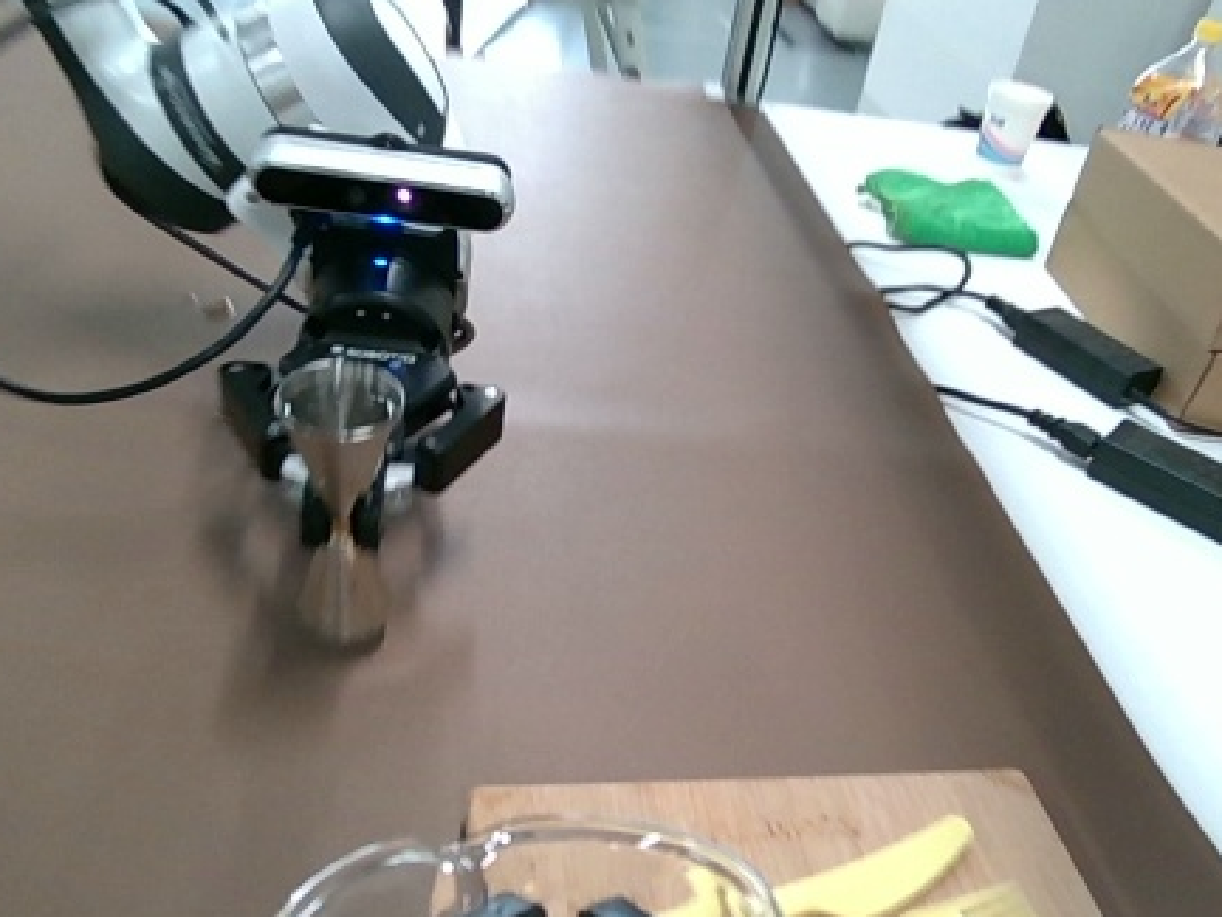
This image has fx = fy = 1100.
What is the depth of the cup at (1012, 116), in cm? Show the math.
Real size: about 8.8 cm
Edges: (998, 162), (1024, 82)
Apparent size = sqrt((1024 - 998)^2 + (162 - 82)^2) = 84 px
Distance from the camera = focal length * real size / apparent size = 1100 * 8.8 / 84 = 115.2 cm
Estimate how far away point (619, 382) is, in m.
0.719
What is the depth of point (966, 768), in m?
0.491
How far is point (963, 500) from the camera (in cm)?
67.2
